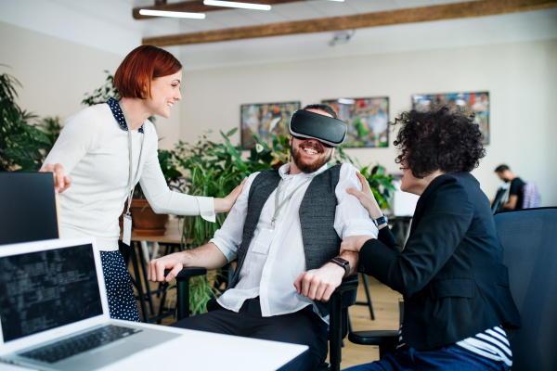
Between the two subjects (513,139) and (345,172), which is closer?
(345,172)

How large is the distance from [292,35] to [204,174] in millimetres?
5785

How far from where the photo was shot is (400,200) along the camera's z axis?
4.54m

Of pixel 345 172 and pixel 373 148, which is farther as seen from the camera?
pixel 373 148

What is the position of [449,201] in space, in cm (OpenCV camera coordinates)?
(43, 4, 113)

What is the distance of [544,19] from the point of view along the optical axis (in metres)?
6.65

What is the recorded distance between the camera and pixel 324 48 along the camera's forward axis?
786 cm

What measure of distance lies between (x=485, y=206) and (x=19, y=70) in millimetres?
5630

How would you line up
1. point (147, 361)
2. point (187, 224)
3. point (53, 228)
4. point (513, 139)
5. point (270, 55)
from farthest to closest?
point (270, 55) → point (513, 139) → point (187, 224) → point (53, 228) → point (147, 361)

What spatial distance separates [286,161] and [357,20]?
15.0 feet

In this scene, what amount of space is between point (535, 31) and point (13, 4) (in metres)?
7.08

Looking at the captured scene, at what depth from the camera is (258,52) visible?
823 cm

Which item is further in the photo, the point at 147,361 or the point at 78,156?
the point at 78,156

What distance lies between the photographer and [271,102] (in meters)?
8.22

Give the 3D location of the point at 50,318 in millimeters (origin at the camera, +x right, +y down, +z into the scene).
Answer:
(-436, 255, 867)

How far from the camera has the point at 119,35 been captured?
6.96 m

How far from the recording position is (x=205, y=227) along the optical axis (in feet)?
8.39

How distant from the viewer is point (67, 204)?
1.48 metres

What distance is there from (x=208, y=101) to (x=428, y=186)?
7899mm

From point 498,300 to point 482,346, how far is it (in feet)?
0.40

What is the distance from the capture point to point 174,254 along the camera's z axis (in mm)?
1620

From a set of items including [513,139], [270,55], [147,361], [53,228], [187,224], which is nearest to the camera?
[147,361]

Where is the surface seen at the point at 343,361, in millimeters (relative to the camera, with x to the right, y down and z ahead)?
(393, 1057, 2725)
